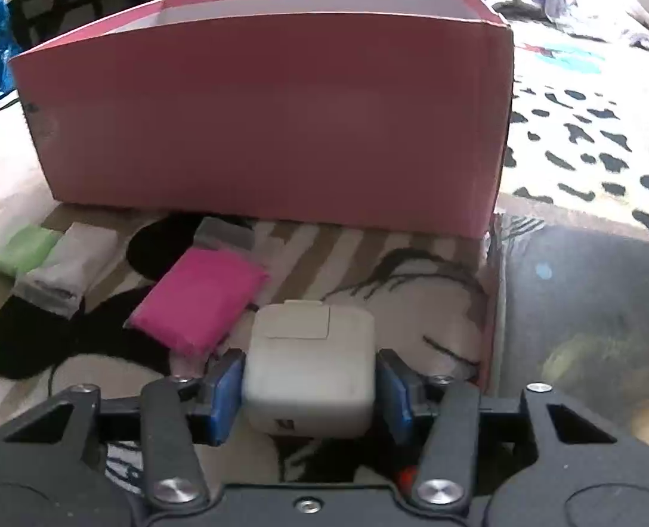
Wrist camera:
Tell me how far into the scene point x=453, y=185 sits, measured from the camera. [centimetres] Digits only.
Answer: 19.9
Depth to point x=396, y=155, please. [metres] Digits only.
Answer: 0.195
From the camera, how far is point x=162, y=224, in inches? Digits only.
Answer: 9.7
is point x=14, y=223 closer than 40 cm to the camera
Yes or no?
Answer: Yes.
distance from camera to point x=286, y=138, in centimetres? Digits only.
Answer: 20.1
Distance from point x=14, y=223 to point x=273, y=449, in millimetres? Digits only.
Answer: 252
